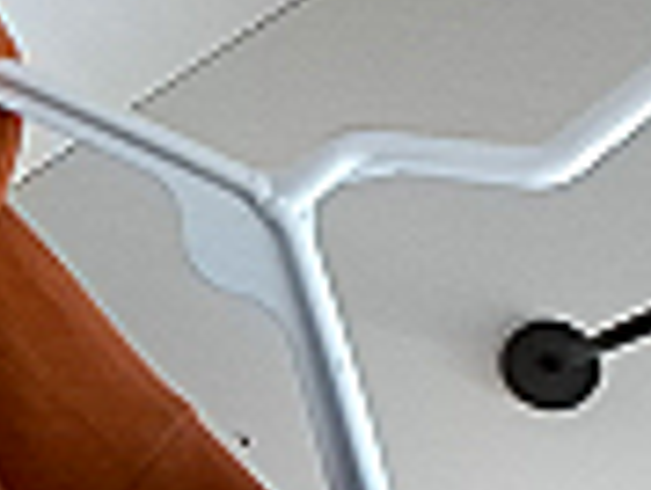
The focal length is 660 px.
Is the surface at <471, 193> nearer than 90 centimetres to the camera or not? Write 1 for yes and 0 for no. 1
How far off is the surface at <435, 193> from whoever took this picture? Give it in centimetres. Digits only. 38
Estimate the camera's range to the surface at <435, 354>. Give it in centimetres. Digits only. 36
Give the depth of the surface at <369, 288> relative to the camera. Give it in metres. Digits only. 0.36
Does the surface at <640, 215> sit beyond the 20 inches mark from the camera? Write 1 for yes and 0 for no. 0
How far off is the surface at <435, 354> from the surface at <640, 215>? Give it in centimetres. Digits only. 14
